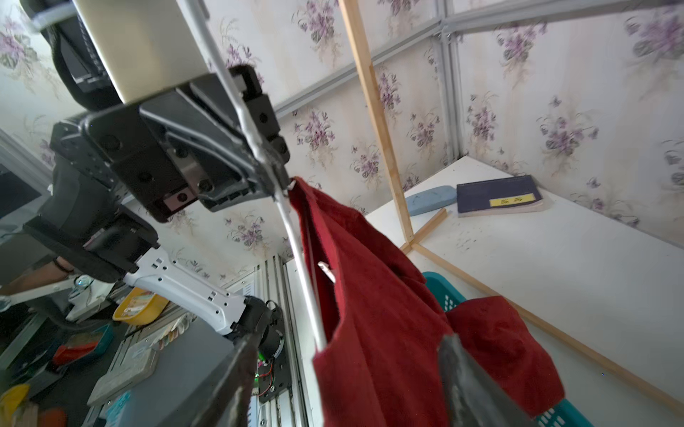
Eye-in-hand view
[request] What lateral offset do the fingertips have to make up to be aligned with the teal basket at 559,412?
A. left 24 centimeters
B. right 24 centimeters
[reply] B
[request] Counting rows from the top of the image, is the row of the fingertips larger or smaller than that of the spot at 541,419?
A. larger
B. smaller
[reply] B
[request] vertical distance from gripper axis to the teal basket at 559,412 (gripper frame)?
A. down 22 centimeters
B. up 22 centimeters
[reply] A
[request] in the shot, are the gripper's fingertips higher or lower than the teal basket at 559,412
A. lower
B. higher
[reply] B
